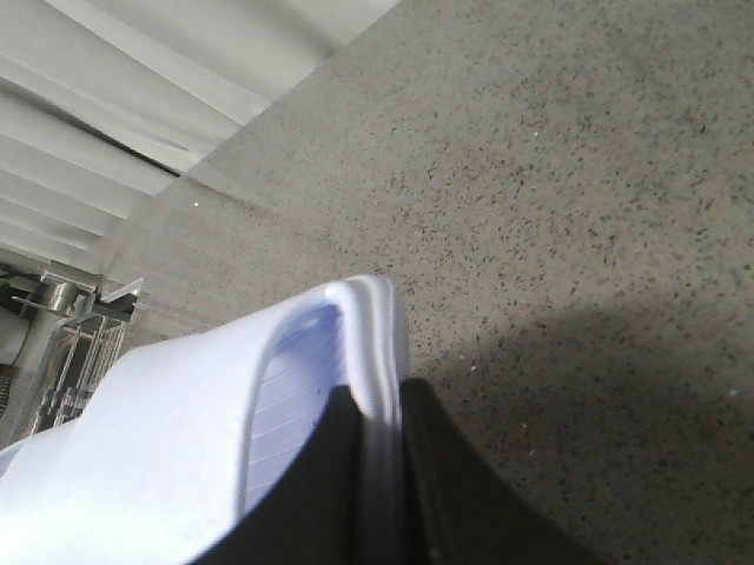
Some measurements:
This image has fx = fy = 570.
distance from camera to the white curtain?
Looks like 73.9 cm.
